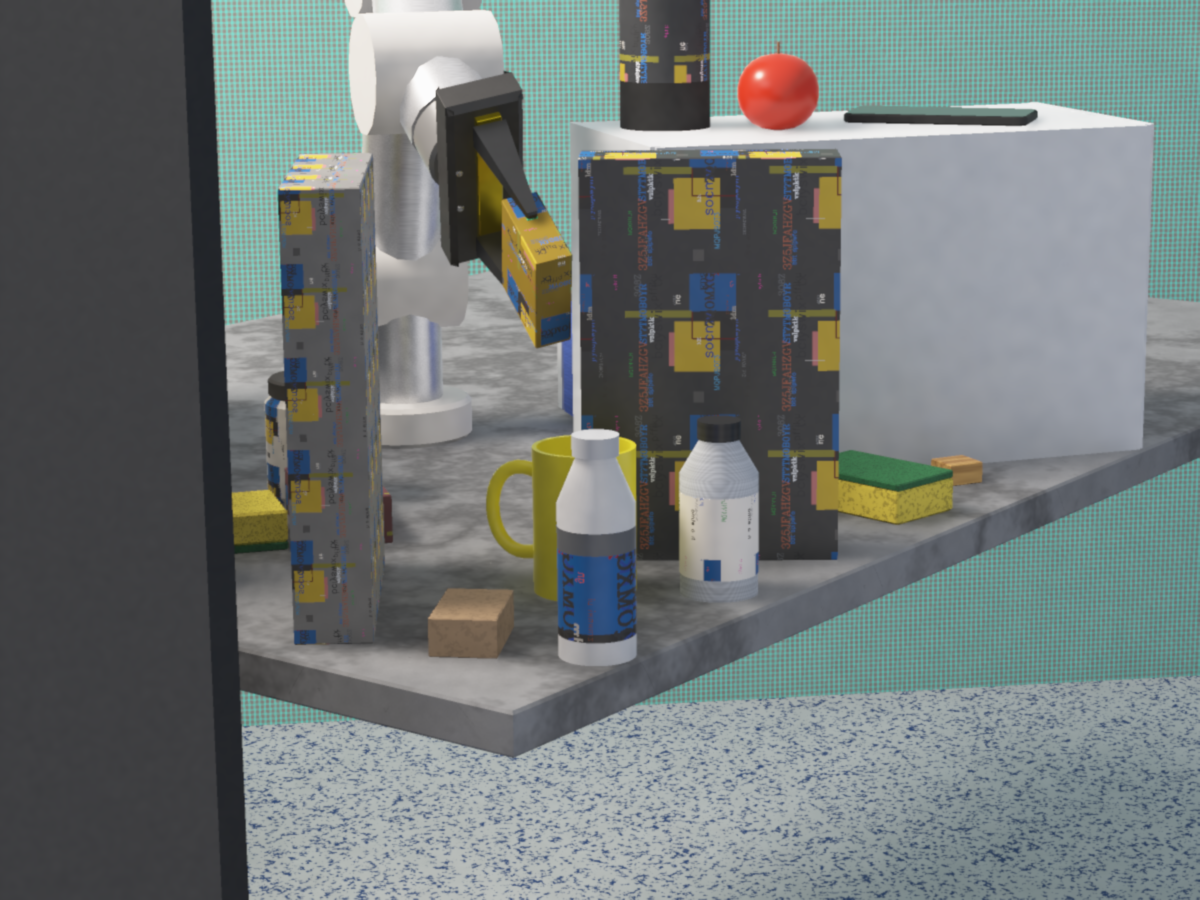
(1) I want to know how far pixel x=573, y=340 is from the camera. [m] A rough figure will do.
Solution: 2.3 m
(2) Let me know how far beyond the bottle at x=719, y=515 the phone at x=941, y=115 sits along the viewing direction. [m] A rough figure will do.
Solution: 0.4 m
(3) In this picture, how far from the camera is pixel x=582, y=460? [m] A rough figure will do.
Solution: 1.7 m
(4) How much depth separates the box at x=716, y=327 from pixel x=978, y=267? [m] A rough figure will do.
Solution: 0.3 m
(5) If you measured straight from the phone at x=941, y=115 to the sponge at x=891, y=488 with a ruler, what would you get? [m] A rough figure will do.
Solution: 0.4 m
